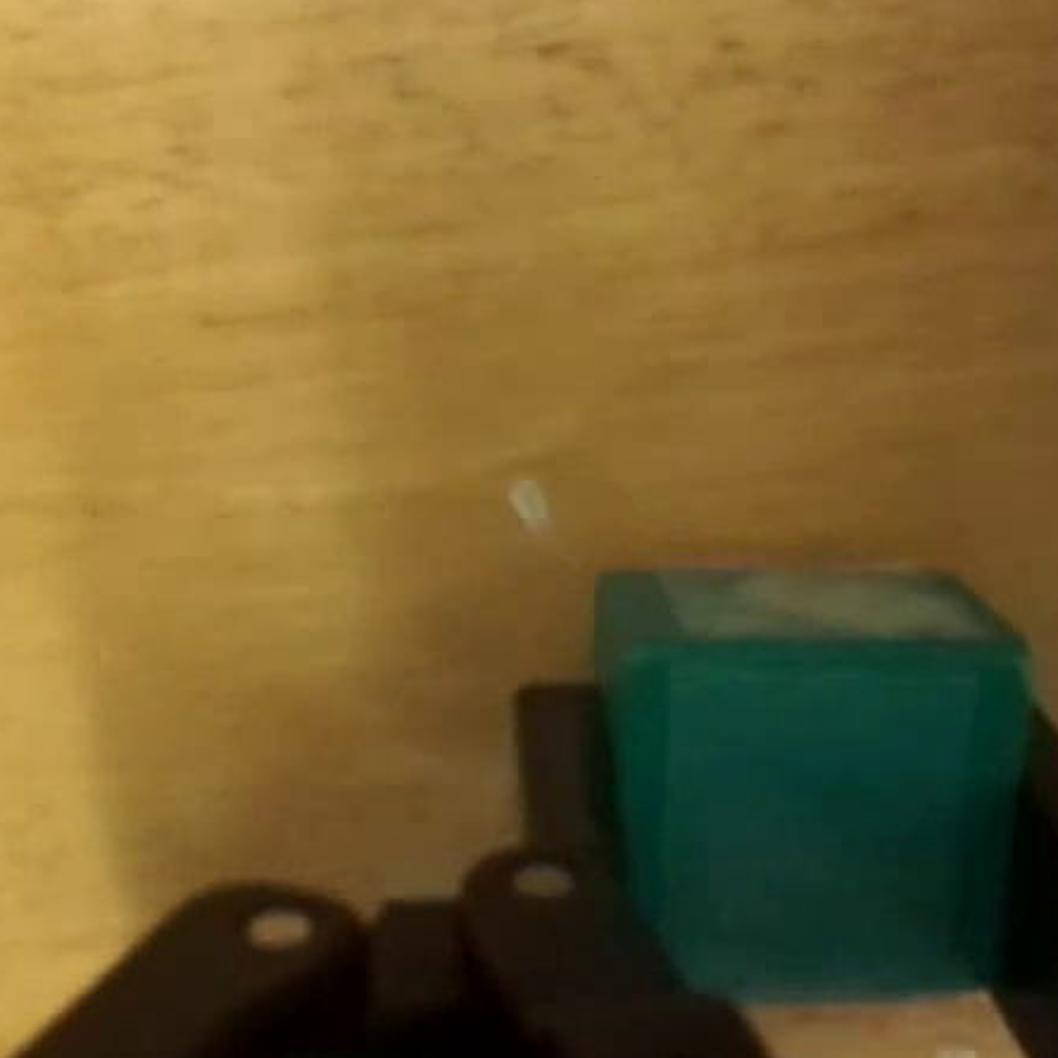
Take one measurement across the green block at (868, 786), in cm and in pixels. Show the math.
Actual size ~ 3.4 cm
Endpoints: (612, 786), (1023, 786)
Size in the image = 1023 - 612 = 411 px
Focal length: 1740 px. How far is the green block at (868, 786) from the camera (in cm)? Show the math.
Distance from the camera = focal length * actual size / size in the image = 1740 * 3.4 / 411 = 14.4 cm
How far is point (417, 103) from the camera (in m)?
0.16
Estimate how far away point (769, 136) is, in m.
0.15
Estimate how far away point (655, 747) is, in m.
0.14
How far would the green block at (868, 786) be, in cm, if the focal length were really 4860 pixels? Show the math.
Distance from the camera = focal length * actual size / size in the image = 4860 * 3.4 / 411 = 40.2 cm
